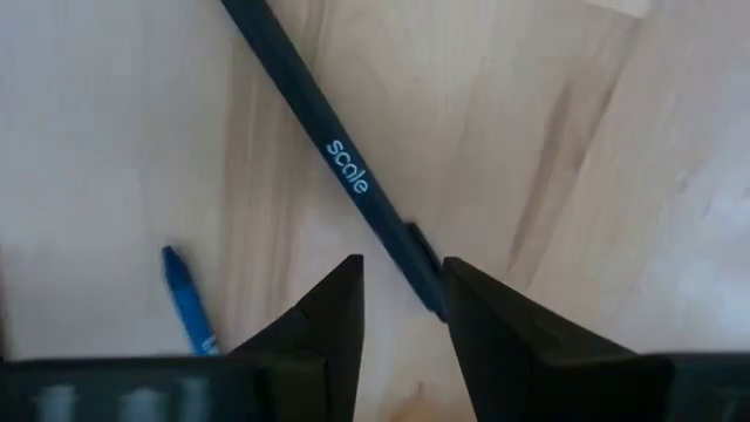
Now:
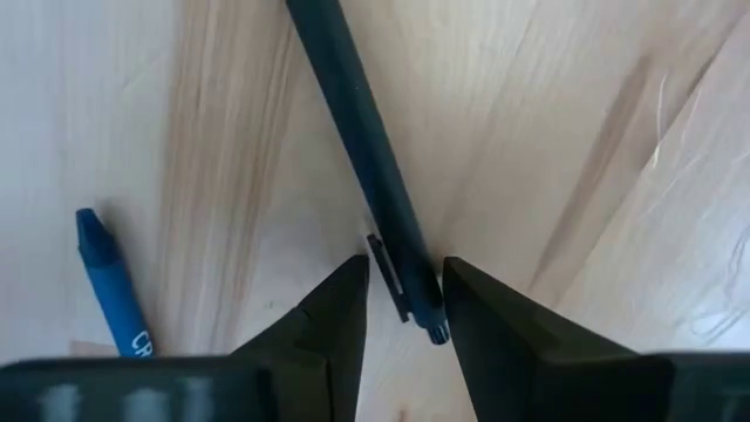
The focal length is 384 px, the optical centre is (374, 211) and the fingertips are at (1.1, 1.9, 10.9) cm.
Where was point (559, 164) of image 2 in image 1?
[516, 166]
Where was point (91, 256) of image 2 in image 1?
[174, 282]
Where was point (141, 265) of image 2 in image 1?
[208, 286]
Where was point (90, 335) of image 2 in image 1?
[171, 342]
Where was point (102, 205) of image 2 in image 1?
[178, 243]
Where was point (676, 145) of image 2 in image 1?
[601, 148]
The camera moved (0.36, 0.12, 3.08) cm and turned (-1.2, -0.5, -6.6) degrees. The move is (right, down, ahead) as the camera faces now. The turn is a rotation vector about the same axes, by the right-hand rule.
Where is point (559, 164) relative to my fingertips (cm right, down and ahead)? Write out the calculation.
Same point in image 1: (516, 166)
Lens distortion: small
Corrected for the turn = (516, 166) rotated by (1.2, 0.5, 6.6) degrees = (525, 175)
Shift in x = 525 - 559 = -34 px
Pixels from centre = 525 - 374 = 151 px
Depth = (focal length · move right - pixels from centre · move ahead) / shift = (384 · 0.36 - 151 · 3.08) / (-34) = (138.24 - 465.08) / (-34) = -326.84 / (-34) = 9.6 cm
Right of the camera = (x - centre x) · depth / focal length = (559 - 374) · 9.6 / 384 = 4.6 cm
Down from the camera = (y - centre y) · depth / focal length = (164 - 211) · 9.6 / 384 = -1.2 cm
Offset = (right, down, depth) - fingertips = (4.6, -1.2, 9.6) - (1.1, 1.9, 10.9) = (3.5, -3.1, -1.3) cm
Would closing now pinch that exact spot? no
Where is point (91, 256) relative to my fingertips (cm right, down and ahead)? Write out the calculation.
Same point in image 1: (174, 282)
Lens distortion: small
Corrected for the turn = (174, 282) rotated by (1.2, 0.5, 6.6) degrees = (173, 250)
Shift in x = 173 - 91 = 82 px
Pixels from centre = 173 - 374 = -201 px
Depth = (focal length · move right - pixels from centre · move ahead) / shift = (384 · 0.36 - (-201) · 3.08) / 82 = (138.24 - (-619.08)) / 82 = 757.32 / 82 = 9.2 cm
Right of the camera = (x - centre x) · depth / focal length = (91 - 374) · 9.2 / 384 = -6.8 cm
Down from the camera = (y - centre y) · depth / focal length = (256 - 211) · 9.2 / 384 = 1.1 cm
Offset = (right, down, depth) - fingertips = (-6.8, 1.1, 9.2) - (1.1, 1.9, 10.9) = (-7.9, -0.8, -1.7) cm
Would closing now pinch that exact spot? no
